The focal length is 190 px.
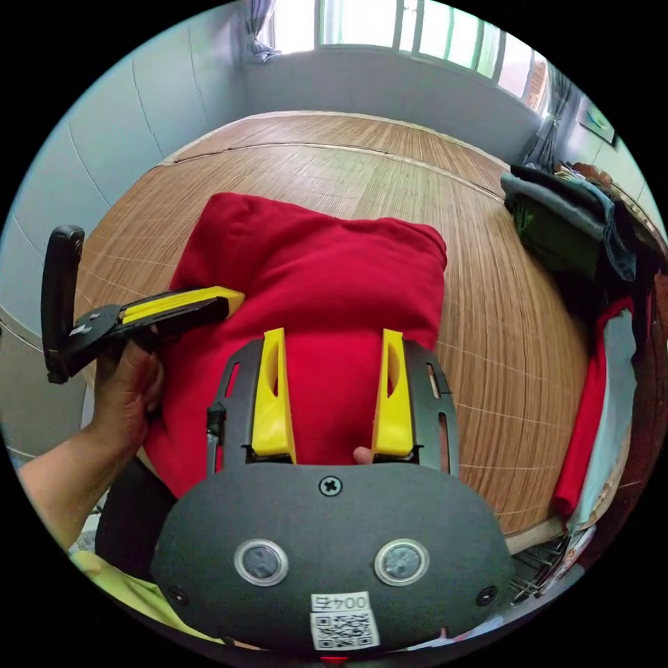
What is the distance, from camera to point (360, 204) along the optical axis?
0.307 metres

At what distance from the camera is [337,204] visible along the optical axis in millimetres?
305

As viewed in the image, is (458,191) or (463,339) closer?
(463,339)

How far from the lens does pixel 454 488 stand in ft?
0.132

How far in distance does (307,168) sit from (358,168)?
12.1 centimetres

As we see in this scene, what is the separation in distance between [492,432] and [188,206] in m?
0.709

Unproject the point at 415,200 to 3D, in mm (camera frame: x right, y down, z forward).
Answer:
(167, -281, 321)

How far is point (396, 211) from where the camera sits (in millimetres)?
303

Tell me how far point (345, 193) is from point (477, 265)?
27.9 centimetres

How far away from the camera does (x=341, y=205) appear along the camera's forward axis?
30.3 centimetres

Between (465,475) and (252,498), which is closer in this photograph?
(252,498)

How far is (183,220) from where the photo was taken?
303 millimetres

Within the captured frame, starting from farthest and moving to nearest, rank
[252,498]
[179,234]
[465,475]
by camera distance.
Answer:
[179,234], [465,475], [252,498]

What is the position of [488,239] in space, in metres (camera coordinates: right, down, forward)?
(0.321, -0.205, 0.296)

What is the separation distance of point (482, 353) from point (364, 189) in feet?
1.202

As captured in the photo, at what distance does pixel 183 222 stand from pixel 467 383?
1.916 feet

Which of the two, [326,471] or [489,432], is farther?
[489,432]

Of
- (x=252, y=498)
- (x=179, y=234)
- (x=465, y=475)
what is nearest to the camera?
(x=252, y=498)

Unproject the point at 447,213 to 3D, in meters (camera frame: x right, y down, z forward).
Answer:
(0.235, -0.257, 0.313)

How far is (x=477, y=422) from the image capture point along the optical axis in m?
0.185

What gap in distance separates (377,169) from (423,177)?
121 mm

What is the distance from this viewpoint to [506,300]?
0.246 metres

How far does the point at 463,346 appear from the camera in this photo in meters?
0.219
